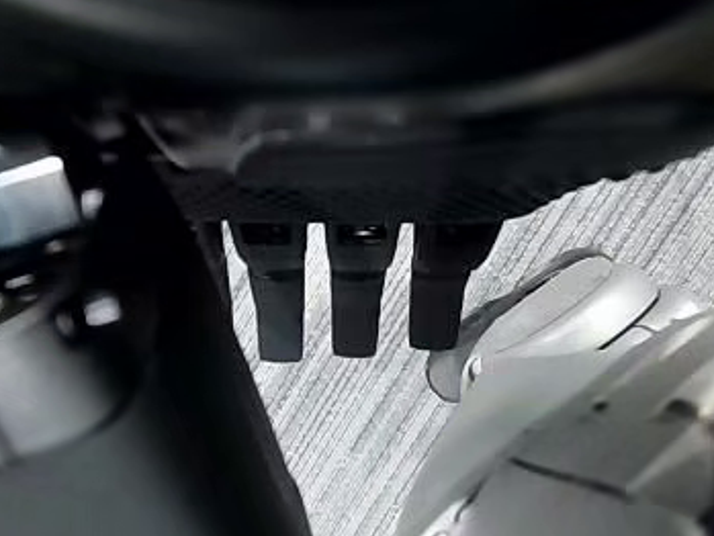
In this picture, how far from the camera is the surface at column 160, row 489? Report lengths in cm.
6 centimeters
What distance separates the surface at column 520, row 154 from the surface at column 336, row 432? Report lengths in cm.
57 centimeters
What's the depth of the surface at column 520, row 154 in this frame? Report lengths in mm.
68 millimeters
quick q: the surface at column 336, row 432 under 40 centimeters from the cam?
no
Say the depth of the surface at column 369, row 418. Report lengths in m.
0.61 meters
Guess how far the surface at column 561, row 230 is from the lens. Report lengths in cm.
59 centimeters
